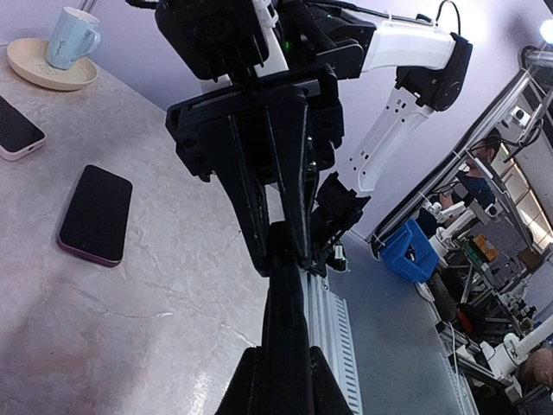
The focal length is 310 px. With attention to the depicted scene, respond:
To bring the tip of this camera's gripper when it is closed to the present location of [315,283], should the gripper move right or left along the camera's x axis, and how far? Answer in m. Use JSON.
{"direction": "right", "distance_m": 0.064}

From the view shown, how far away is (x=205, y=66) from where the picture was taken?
0.12 m

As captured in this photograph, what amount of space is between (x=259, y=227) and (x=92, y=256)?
211 millimetres

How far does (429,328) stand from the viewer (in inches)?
26.95

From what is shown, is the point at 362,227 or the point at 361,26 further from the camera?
the point at 362,227

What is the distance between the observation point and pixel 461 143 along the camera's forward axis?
70.0 centimetres

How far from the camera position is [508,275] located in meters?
2.84

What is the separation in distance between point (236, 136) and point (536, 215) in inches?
245.12

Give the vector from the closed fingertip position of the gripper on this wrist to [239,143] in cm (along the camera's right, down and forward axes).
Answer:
(-2.0, -8.3, 5.3)

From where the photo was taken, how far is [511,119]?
2.084 feet

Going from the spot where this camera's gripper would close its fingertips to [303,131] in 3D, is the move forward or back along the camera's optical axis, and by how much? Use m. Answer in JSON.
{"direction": "forward", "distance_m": 0.046}

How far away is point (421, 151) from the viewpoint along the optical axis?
2.392ft

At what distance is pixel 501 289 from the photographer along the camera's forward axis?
2.80 m

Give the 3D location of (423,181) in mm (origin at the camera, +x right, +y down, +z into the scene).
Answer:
(396, -71, 760)

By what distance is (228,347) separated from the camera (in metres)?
0.30

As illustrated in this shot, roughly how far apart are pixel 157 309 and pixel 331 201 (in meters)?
0.37

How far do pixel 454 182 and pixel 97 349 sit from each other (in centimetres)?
85.0

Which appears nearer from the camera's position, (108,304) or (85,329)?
(85,329)

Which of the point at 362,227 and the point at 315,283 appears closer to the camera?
the point at 315,283

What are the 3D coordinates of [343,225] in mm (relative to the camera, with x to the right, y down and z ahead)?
(121, 31, 552)

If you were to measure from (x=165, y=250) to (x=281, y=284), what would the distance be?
0.27 metres

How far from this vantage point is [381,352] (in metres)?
0.46

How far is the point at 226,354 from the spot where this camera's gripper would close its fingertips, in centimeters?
22.4

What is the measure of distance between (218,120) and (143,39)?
673 millimetres

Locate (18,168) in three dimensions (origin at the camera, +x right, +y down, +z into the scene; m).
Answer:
(-0.296, -0.046, 0.259)

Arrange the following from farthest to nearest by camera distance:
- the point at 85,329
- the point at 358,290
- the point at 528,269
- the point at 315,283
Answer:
1. the point at 528,269
2. the point at 358,290
3. the point at 315,283
4. the point at 85,329

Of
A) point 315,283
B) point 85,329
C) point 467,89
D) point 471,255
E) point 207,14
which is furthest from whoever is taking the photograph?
point 471,255
